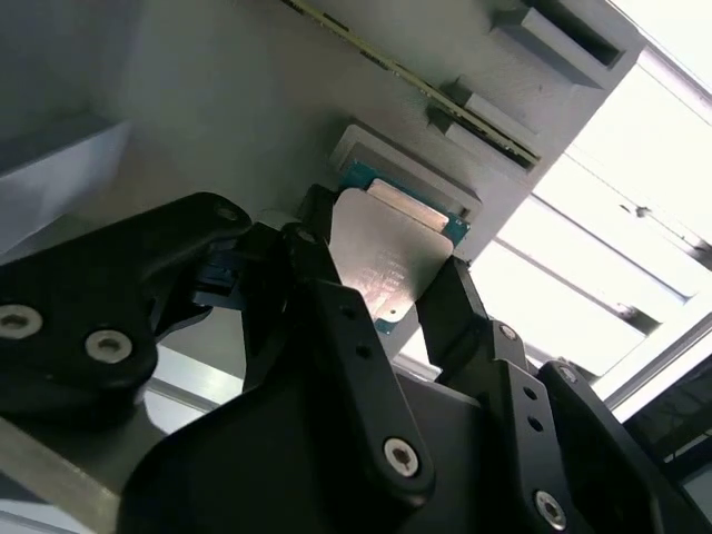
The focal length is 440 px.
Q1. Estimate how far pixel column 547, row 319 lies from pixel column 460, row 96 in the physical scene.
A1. Approx. 117 mm

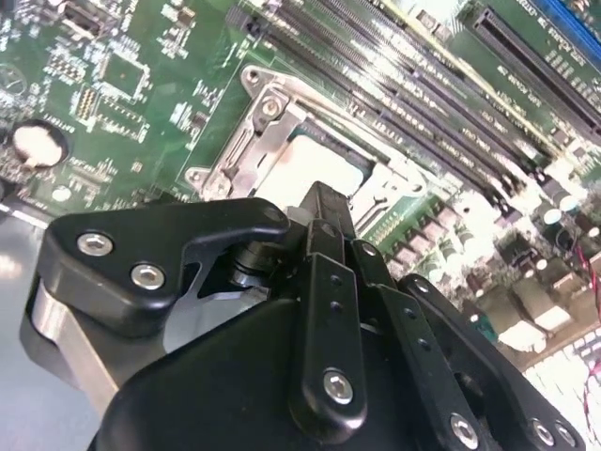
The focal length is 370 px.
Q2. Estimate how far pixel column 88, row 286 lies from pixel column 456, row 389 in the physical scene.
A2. Approx. 73 mm

